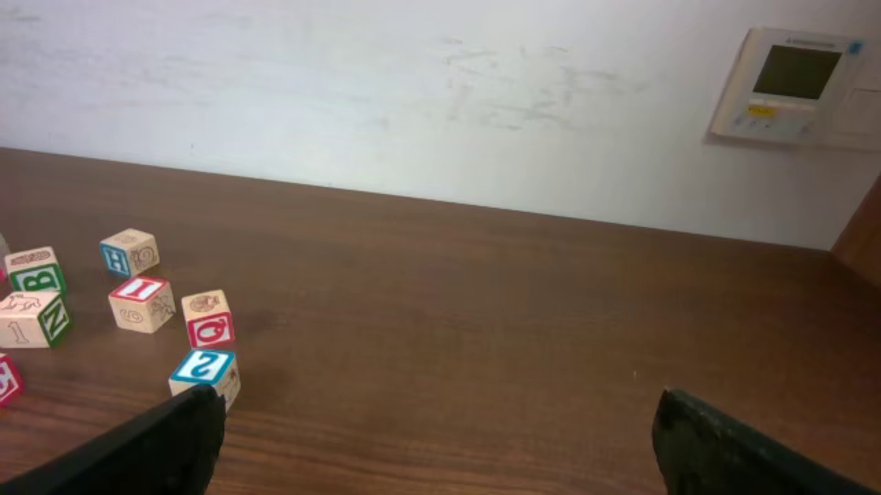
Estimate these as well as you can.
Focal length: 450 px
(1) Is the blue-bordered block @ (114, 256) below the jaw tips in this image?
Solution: no
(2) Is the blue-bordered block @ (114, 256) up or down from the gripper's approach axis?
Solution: down
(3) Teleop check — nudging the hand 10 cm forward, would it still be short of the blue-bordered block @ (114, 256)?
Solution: yes
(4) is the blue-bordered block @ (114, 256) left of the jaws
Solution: yes
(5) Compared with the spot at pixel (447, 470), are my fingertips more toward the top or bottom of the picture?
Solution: top
